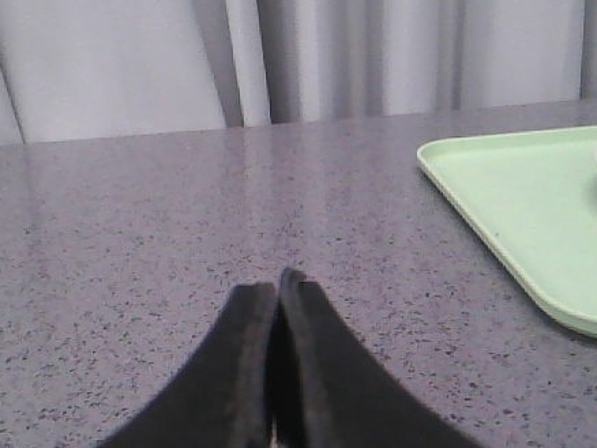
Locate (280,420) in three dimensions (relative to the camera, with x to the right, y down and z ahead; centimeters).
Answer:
(-0.3, 3.1, 10.8)

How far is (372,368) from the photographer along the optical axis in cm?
8.9

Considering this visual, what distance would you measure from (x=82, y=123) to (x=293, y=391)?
59.3 cm

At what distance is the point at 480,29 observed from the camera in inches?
25.49

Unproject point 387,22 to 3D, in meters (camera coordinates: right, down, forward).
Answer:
(0.086, -0.193, 0.632)

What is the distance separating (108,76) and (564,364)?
48.3cm

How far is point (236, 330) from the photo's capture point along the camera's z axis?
10.0cm

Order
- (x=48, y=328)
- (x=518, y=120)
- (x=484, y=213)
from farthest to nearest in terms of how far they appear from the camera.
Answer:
(x=518, y=120), (x=484, y=213), (x=48, y=328)

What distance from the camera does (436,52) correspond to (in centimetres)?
65.3

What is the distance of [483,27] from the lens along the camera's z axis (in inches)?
25.41

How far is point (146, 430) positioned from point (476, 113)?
615mm

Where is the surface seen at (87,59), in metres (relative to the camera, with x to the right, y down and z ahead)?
(-0.196, -0.154, 0.609)

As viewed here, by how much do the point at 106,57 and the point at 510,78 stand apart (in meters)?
0.391

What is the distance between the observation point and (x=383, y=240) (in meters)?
0.397

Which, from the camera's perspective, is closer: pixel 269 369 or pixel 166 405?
pixel 166 405

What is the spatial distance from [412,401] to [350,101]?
2.007 feet

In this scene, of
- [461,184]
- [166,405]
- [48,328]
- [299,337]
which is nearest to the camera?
[166,405]

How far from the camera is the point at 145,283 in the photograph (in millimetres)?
363

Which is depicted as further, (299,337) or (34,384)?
(34,384)

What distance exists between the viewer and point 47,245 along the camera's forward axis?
0.417 metres

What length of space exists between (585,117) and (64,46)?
1.569 feet

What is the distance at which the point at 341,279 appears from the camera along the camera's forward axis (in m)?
0.355

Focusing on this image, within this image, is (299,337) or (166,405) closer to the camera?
(166,405)
